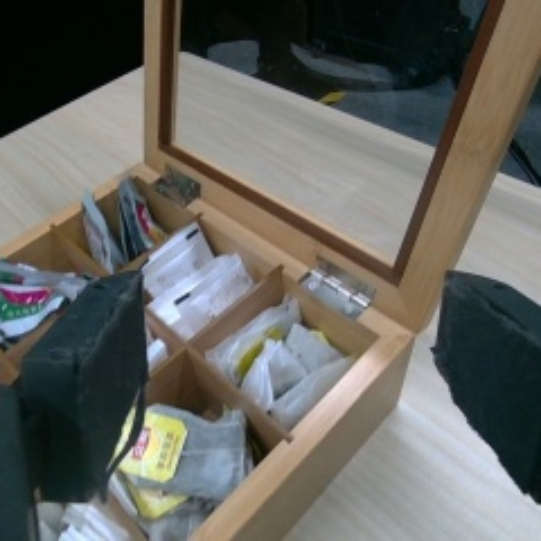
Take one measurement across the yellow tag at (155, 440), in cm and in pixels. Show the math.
Real size: about 2.7 cm
Edge pixels: (144, 476), (164, 416)
Size in pixels = sqrt((164 - 144)^2 + (476 - 416)^2) = 63 px
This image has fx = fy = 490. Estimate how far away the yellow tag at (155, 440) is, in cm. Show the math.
Distance from the camera = focal length * real size / size in pixels = 490 * 2.7 / 63 = 21.0 cm
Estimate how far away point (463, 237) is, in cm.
21.2
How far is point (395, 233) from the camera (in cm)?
23.9
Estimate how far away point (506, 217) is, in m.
0.385
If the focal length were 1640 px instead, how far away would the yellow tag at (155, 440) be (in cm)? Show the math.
Distance from the camera = focal length * real size / size in pixels = 1640 * 2.7 / 63 = 70.3 cm
